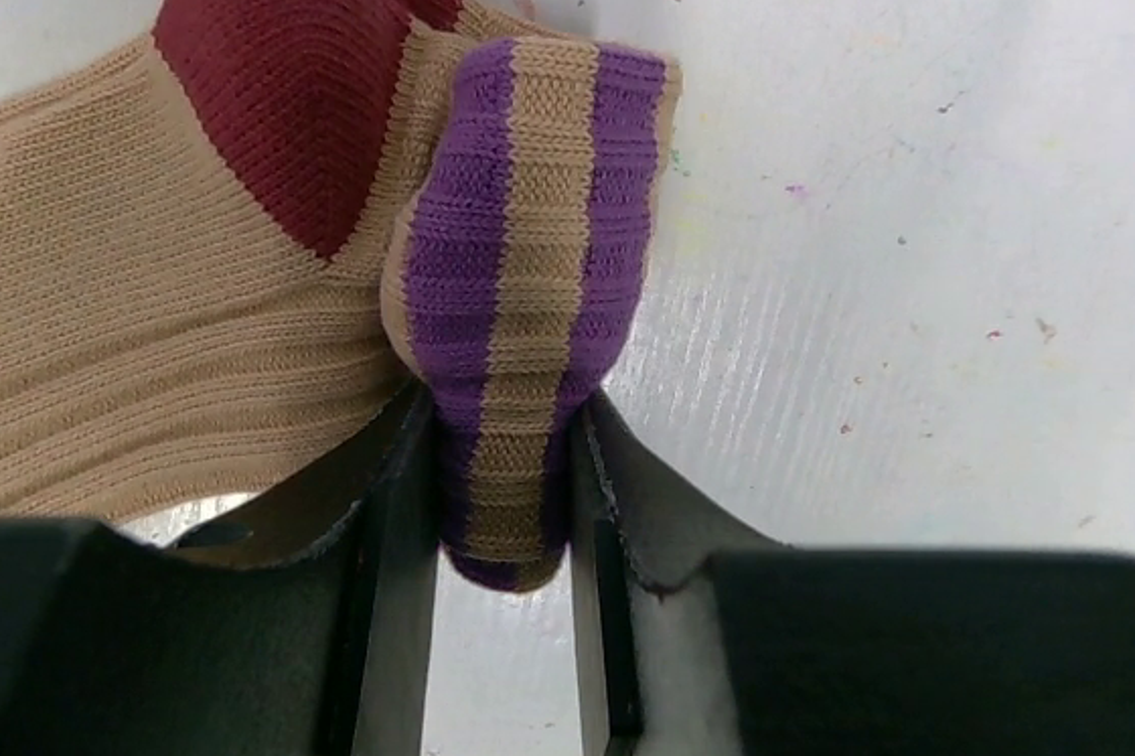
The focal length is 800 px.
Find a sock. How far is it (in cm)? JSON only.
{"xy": [515, 256], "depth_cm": 11.1}
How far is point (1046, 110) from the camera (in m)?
0.177
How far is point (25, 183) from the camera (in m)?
0.124
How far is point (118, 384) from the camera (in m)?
0.133
